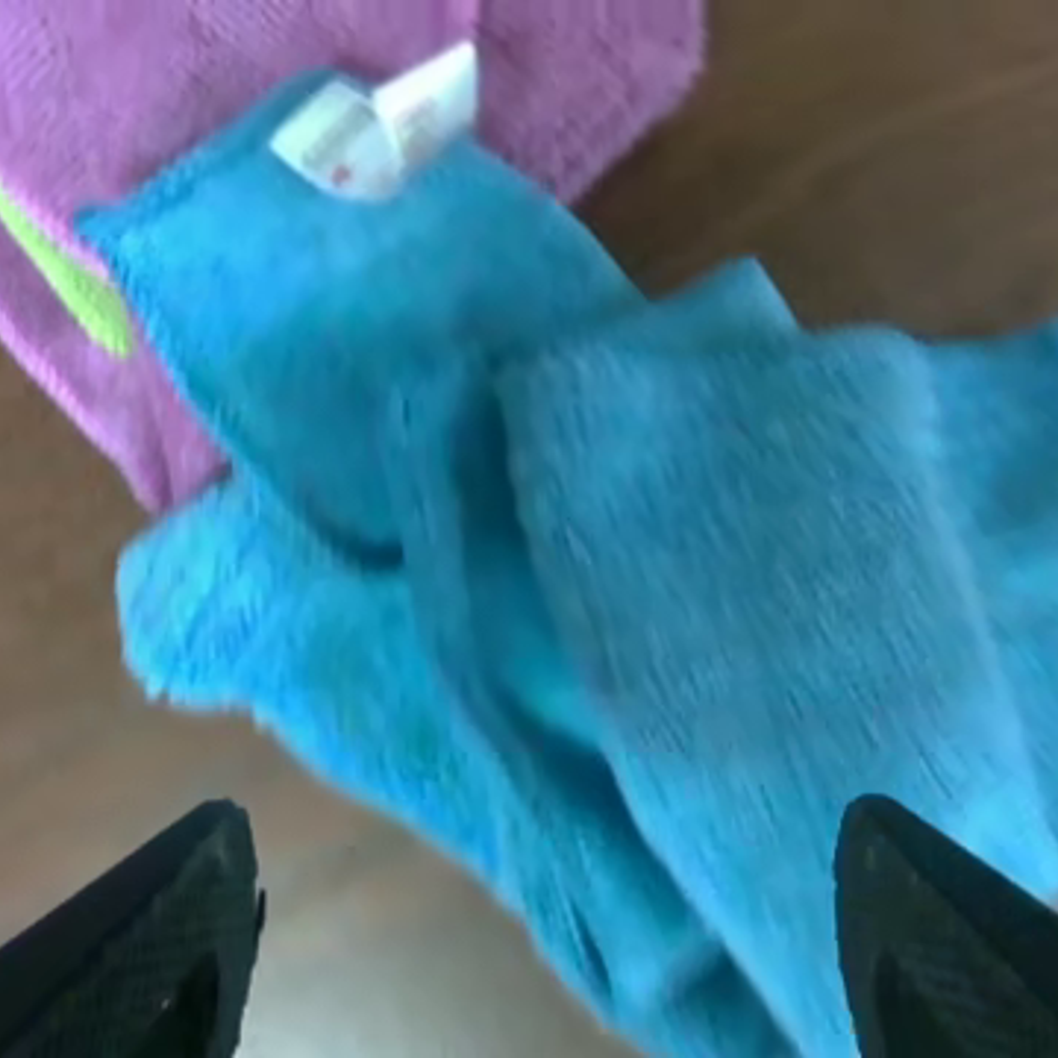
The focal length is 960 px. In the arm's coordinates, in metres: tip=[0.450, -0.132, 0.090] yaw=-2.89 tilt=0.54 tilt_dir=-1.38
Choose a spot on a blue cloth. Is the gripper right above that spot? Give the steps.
Blue cloth: pixel (780, 559)
Going straight down, the gripper lands at: (521, 778)
Offset right in the image ≈ 0.042 m
Offset up in the image ≈ 0.036 m
Image right, in the arm's axes = (cos(yaw), sin(yaw)) = (cos(-2.89), sin(-2.89)) = (-0.969, -0.249)
Image up, in the arm's axes = (-sin(yaw), cos(yaw)) = (0.249, -0.969)
Move = offset right * image right + offset up * image up = 0.042 * (-0.969, -0.249) + 0.036 * (0.249, -0.969) = (-0.032, -0.045) m
New position = tip + move = (0.450, -0.132) + (-0.032, -0.045) = (0.418, -0.177) m
Distance to move = sqrt((-0.032)^2 + (-0.045)^2) = 0.055 m
Lined up (within 0.02 m)? 0.055 >= 0.02, so no
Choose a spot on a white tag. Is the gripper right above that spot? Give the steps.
White tag: pixel (374, 124)
Going straight down, the gripper lands at: (521, 778)
Offset right in the image ≈ -0.023 m
Offset up in the image ≈ 0.098 m
Image right, in the arm's axes = (cos(yaw), sin(yaw)) = (cos(-2.89), sin(-2.89)) = (-0.969, -0.249)
Image up, in the arm's axes = (-sin(yaw), cos(yaw)) = (0.249, -0.969)
Move = offset right * image right + offset up * image up = -0.023 * (-0.969, -0.249) + 0.098 * (0.249, -0.969) = (0.047, -0.089) m
New position = tip + move = (0.450, -0.132) + (0.047, -0.089) = (0.497, -0.221) m
Distance to move = sqrt(0.047^2 + (-0.089)^2) = 0.101 m
Lined up (within 0.02 m)? 0.101 >= 0.02, so no
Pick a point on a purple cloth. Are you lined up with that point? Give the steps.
Purple cloth: pixel (192, 89)
Going straight down, the gripper lands at: (521, 778)
Offset right in the image ≈ -0.057 m
Offset up in the image ≈ 0.113 m
Image right, in the arm's axes = (cos(yaw), sin(yaw)) = (cos(-2.89), sin(-2.89)) = (-0.969, -0.249)
Image up, in the arm's axes = (-sin(yaw), cos(yaw)) = (0.249, -0.969)
Move = offset right * image right + offset up * image up = -0.057 * (-0.969, -0.249) + 0.113 * (0.249, -0.969) = (0.083, -0.095) m
New position = tip + move = (0.450, -0.132) + (0.083, -0.095) = (0.533, -0.227) m
Distance to move = sqrt(0.083^2 + (-0.095)^2) = 0.126 m
Lined up (within 0.02 m)? 0.126 >= 0.02, so no
